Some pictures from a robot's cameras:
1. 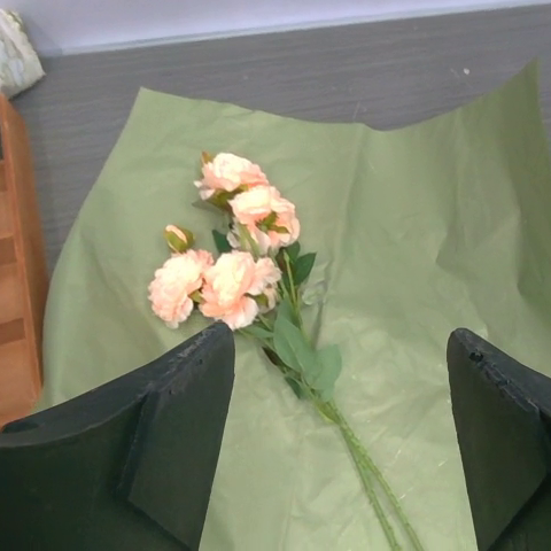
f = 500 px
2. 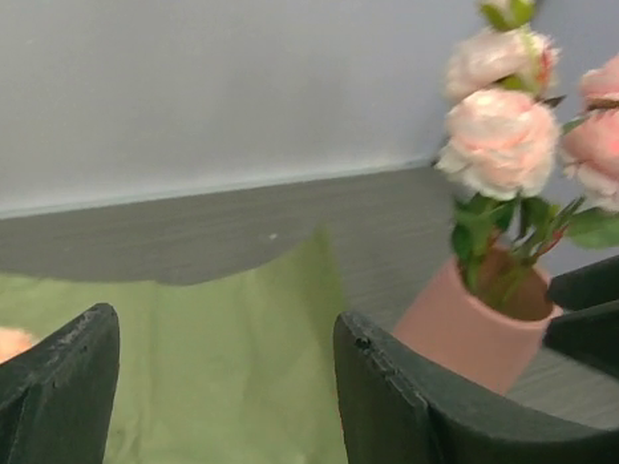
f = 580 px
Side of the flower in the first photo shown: left.
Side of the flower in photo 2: right.
